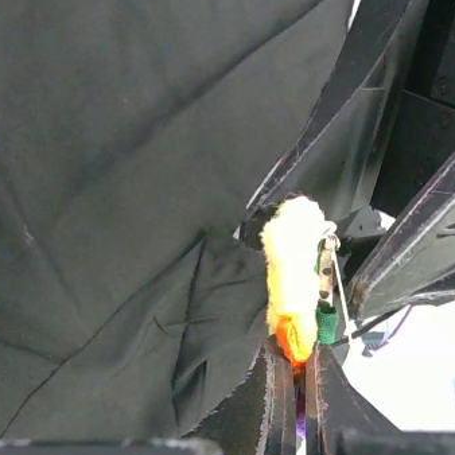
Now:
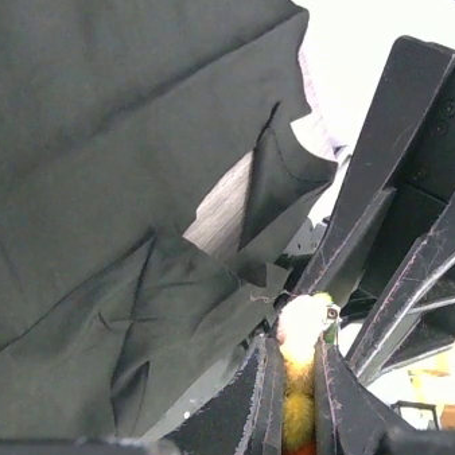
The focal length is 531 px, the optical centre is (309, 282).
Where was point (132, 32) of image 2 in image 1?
[167, 37]
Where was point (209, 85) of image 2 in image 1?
[251, 77]
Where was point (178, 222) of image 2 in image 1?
[229, 222]
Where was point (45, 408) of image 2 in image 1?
[109, 413]
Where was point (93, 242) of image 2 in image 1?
[144, 252]
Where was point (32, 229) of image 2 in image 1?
[84, 247]
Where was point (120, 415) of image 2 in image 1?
[182, 414]
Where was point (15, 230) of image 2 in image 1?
[67, 250]
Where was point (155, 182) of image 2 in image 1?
[202, 184]
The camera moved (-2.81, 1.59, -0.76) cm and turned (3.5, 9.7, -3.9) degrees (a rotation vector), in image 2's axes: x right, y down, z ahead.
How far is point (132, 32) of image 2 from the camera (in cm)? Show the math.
Match in image 1: (167, 37)
Lens distortion: small
With the camera's turn undone = (167, 37) rotated by (-3.5, -9.7, 3.9) degrees = (88, 50)
Shift in x = 88 - 132 = -44 px
Pixels from centre = 88 - 309 = -221 px
Depth = (focal length * move right - pixels from centre * move ahead) / shift = (531 * (-2.81) - (-221) * (-0.76)) / (-44) = (-1492.11 - 167.96) / (-44) = -1660.07 / (-44) = 37.7 cm
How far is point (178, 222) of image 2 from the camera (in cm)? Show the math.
Match in image 1: (229, 222)
Lens distortion: small
With the camera's turn undone = (229, 222) rotated by (-3.5, -9.7, 3.9) degrees = (138, 244)
Shift in x = 138 - 178 = -40 px
Pixels from centre = 138 - 309 = -171 px
Depth = (focal length * move right - pixels from centre * move ahead) / shift = (531 * (-2.81) - (-171) * (-0.76)) / (-40) = (-1492.11 - 129.96) / (-40) = -1622.07 / (-40) = 40.6 cm
